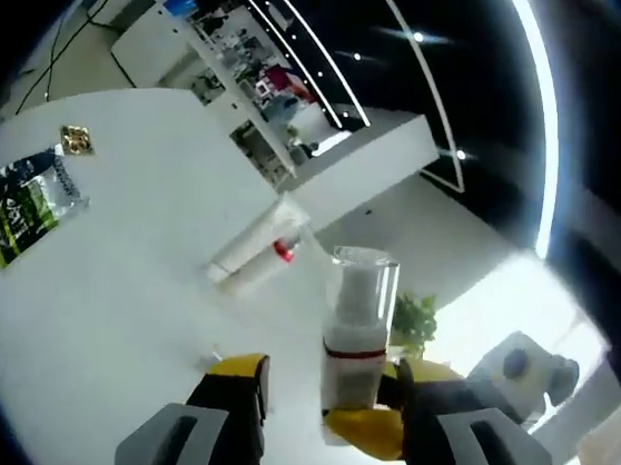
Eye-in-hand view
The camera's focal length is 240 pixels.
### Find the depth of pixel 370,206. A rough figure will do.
~373 cm

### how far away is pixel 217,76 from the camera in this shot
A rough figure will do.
~184 cm

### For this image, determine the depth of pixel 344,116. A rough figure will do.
~499 cm

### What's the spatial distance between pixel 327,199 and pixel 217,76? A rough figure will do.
~192 cm

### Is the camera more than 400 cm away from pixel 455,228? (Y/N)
N

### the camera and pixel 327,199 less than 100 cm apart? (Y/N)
N

